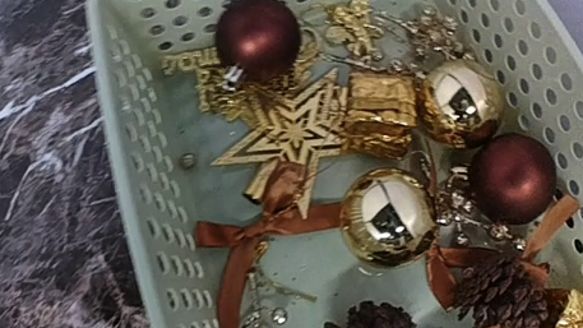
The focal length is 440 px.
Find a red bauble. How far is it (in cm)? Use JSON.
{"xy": [258, 37], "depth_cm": 21.9}
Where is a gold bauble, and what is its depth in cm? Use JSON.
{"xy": [388, 209], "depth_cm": 19.2}
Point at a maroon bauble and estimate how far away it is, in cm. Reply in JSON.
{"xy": [513, 174], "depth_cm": 18.8}
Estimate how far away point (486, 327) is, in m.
0.204
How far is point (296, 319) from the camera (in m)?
0.221
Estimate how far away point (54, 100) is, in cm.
28.1
